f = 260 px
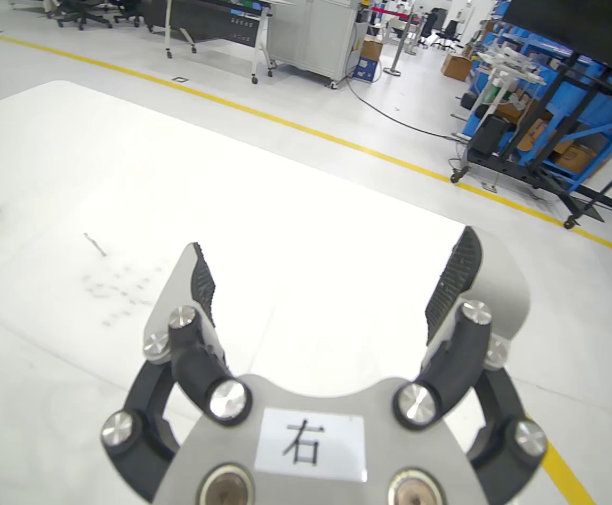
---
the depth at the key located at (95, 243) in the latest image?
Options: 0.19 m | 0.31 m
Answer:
0.31 m
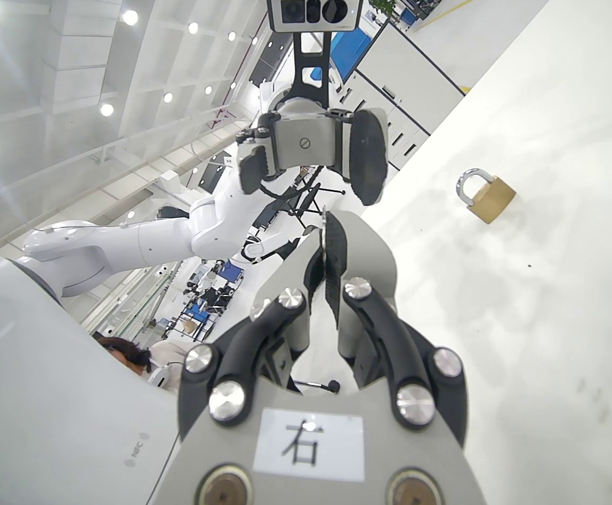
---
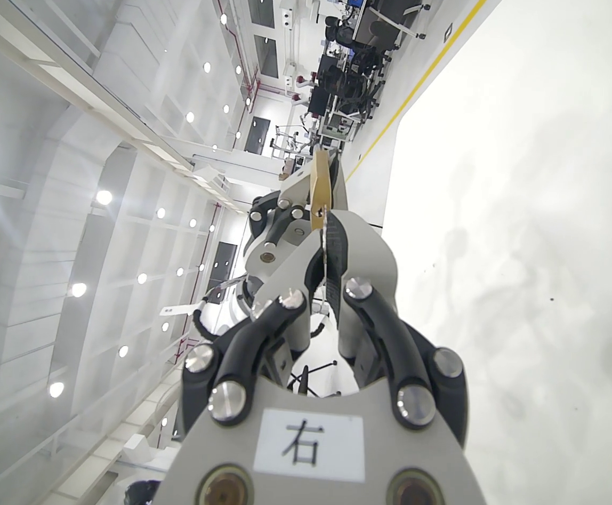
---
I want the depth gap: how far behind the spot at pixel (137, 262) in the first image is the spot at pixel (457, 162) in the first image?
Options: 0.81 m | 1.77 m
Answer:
1.77 m
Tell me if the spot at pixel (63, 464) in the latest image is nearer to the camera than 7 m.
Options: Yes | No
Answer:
Yes
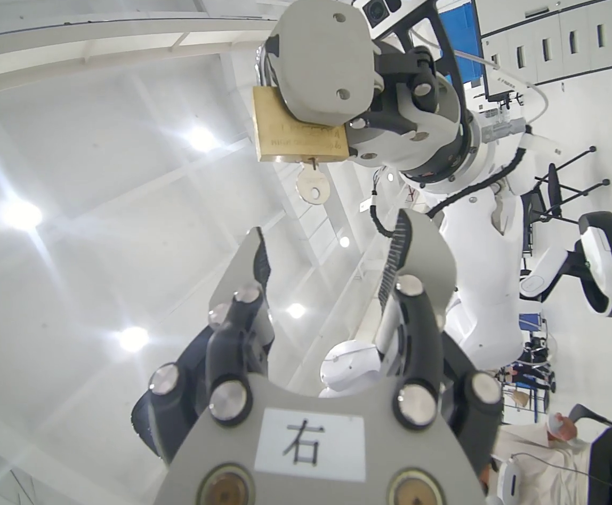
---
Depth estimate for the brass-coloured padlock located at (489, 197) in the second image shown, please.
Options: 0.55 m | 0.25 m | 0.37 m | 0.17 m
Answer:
0.25 m
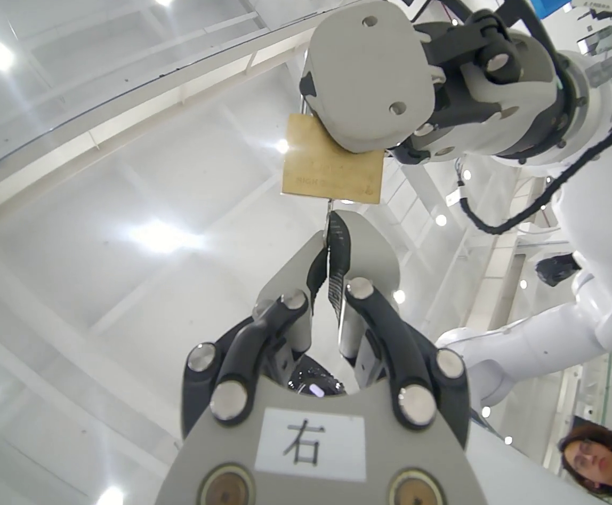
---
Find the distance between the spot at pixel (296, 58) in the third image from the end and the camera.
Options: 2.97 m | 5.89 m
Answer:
5.89 m
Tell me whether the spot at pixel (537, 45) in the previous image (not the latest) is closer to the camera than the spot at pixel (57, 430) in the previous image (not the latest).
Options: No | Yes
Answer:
Yes
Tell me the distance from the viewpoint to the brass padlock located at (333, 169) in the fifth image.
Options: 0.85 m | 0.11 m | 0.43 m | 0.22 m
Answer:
0.11 m
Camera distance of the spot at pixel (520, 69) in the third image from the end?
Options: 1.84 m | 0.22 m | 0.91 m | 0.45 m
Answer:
0.22 m
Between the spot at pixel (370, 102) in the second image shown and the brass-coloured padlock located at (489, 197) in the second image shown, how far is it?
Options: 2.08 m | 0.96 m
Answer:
2.08 m
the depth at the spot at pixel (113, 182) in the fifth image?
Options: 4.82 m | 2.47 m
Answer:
2.47 m
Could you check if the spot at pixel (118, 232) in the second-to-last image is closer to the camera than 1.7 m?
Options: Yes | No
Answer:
No
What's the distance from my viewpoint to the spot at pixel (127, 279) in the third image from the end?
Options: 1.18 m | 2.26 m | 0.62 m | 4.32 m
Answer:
4.32 m
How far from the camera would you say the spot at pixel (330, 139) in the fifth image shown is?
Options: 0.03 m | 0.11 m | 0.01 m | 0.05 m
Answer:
0.11 m
